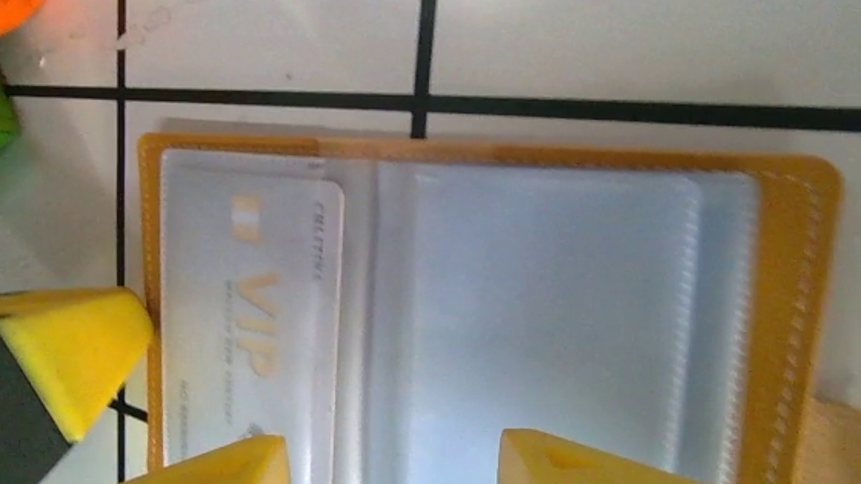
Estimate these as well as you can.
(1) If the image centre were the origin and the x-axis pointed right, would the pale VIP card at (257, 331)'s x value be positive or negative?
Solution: negative
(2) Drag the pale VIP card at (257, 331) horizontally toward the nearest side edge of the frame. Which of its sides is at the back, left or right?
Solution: right
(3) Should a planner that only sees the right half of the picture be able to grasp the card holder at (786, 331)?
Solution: yes
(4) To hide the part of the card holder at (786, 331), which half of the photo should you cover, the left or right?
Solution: right
